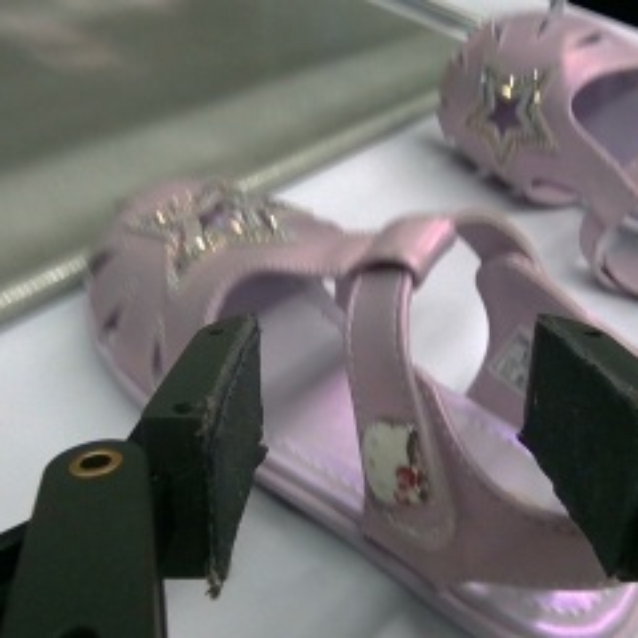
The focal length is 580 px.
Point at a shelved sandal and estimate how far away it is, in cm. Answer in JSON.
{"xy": [397, 458], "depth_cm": 9.5}
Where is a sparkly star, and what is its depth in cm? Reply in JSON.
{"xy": [509, 120], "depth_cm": 23.4}
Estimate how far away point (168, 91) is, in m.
0.292
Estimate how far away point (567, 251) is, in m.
0.243
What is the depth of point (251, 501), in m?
0.153
